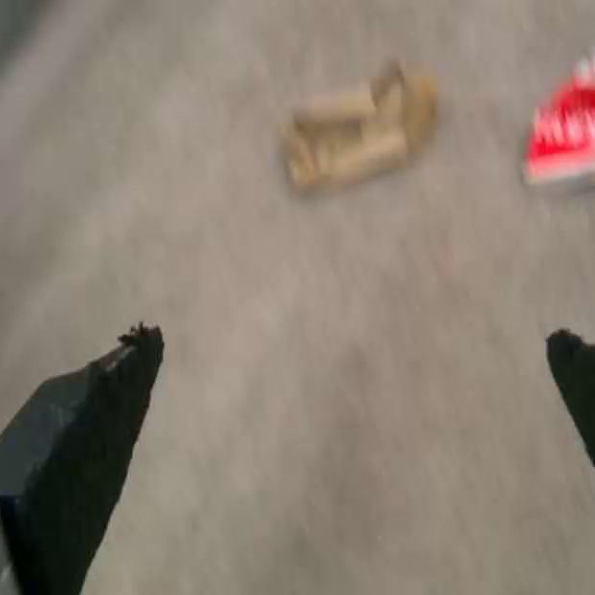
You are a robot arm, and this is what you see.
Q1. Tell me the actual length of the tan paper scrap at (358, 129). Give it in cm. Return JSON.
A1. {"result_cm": 18.3}

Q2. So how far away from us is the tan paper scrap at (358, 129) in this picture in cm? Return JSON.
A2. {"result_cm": 50.6}

